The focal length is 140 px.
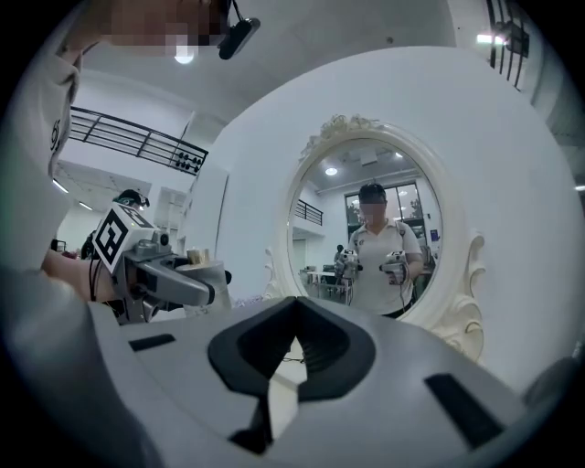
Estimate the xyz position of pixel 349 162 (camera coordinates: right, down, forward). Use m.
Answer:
(0.175, -0.217, 0.397)

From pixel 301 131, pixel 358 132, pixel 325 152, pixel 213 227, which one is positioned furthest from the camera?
pixel 213 227

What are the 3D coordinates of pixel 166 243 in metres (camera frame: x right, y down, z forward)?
(-0.203, 0.021, 0.172)

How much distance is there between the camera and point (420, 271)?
24.1 cm

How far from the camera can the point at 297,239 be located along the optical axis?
1.560 feet

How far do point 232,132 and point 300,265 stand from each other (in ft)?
6.967

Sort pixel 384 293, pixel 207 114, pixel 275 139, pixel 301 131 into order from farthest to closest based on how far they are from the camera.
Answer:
pixel 207 114, pixel 275 139, pixel 301 131, pixel 384 293

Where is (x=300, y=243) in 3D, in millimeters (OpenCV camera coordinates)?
(19, 45, 465)

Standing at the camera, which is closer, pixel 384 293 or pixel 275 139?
pixel 384 293

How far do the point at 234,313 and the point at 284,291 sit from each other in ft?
1.243

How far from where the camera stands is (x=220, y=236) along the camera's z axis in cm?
101.4

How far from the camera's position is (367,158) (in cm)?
36.0

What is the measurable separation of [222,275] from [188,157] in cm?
430.2

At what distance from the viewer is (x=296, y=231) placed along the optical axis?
1.584 feet

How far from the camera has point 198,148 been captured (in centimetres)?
281.7

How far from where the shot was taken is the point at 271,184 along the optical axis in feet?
2.093

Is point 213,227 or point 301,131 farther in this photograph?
point 213,227

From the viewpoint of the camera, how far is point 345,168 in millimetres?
404

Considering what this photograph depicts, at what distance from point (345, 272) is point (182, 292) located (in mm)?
359

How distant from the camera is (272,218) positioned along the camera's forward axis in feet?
1.908

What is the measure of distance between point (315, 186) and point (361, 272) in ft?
1.016

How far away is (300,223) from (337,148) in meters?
0.293

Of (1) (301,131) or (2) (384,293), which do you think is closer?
(2) (384,293)
